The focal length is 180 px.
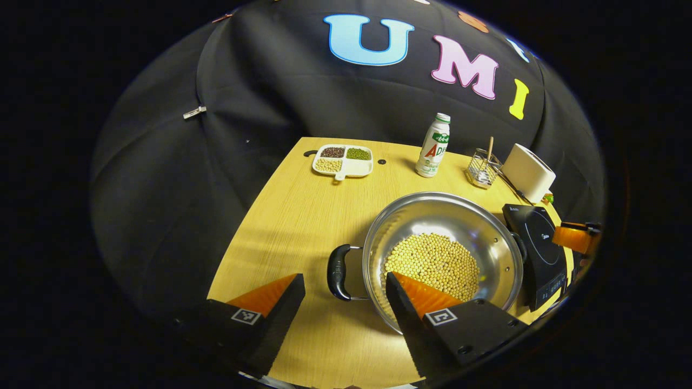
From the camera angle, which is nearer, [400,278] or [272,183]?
[400,278]

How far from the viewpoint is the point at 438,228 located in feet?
0.976

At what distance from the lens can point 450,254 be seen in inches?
10.36

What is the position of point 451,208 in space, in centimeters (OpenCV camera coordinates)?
(19.9, 2.1, 27.9)

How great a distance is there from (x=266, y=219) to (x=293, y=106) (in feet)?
1.653

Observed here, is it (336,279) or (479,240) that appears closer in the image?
(336,279)

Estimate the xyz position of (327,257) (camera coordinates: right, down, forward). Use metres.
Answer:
(-0.027, 0.110, 0.265)

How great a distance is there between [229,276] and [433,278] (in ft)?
1.114

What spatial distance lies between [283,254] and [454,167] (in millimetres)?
587

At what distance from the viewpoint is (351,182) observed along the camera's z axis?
1.376 feet

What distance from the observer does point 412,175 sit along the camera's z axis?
1.505 ft

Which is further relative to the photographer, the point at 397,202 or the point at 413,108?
the point at 413,108

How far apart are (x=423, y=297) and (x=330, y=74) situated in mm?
714

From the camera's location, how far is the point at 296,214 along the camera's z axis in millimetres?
333

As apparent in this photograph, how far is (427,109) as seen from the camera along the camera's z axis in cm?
56.4

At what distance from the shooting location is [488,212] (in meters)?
0.241

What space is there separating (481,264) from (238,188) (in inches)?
34.36

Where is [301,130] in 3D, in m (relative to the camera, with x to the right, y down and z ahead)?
(-0.170, -0.309, 0.631)

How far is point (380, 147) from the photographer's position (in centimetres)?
58.4

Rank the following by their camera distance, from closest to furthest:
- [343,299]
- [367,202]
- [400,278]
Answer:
[400,278] → [343,299] → [367,202]

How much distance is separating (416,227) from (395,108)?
54.9 cm

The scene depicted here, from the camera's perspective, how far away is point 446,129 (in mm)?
351

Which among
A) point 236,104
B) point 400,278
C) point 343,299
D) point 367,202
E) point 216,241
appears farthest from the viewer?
point 216,241
